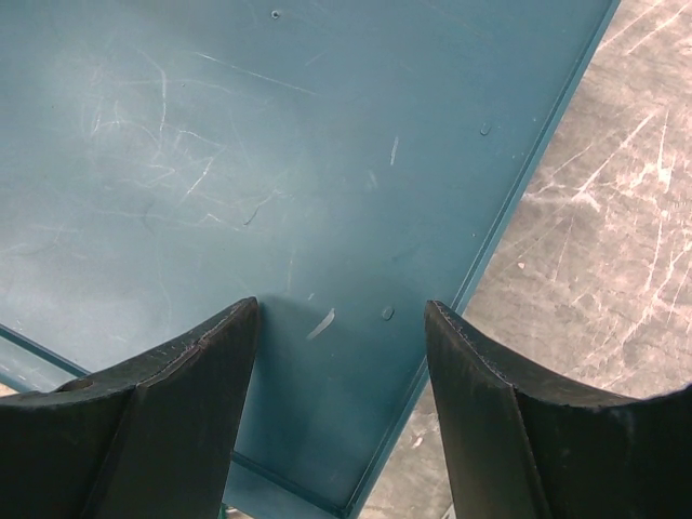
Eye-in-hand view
What depth would a depth sensor at the camera report for point (353, 187)?
Options: 16.0cm | 29.5cm
16.0cm
Looking at this photo, is point (378, 294) or point (636, 329) farther from where the picture was taken?
Options: point (378, 294) | point (636, 329)
point (636, 329)
Pick the farther one: point (619, 118) or point (356, 313).
Options: point (619, 118) | point (356, 313)
point (619, 118)
i need the depth for point (558, 346)
Options: 32.3cm | 67.1cm
32.3cm
What depth does the camera see point (608, 43) at?
Options: 71.5cm | 34.4cm | 148.5cm | 16.6cm
34.4cm
what is distance between point (558, 346) and point (353, 187)
Options: 24.5cm | 14.7cm
24.5cm
Please give distance of point (356, 313) from point (378, 294).
1.1cm
